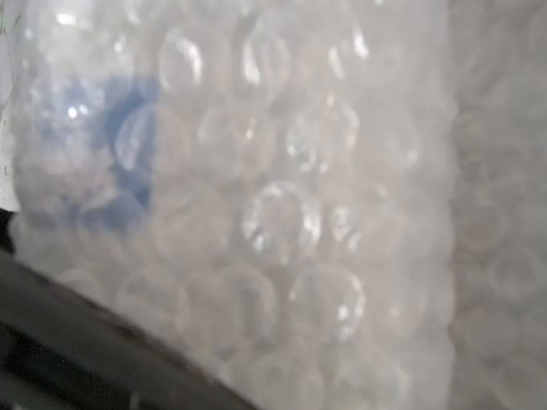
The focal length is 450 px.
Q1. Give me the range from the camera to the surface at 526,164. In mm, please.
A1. Roughly 97 millimetres.

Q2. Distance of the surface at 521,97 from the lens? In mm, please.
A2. Roughly 100 millimetres.

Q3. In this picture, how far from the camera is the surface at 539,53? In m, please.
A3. It's roughly 0.100 metres from the lens.

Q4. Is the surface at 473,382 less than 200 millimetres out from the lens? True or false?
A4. true

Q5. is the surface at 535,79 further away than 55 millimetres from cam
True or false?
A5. true

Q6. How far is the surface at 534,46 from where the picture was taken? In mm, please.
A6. I'd estimate 100 millimetres.

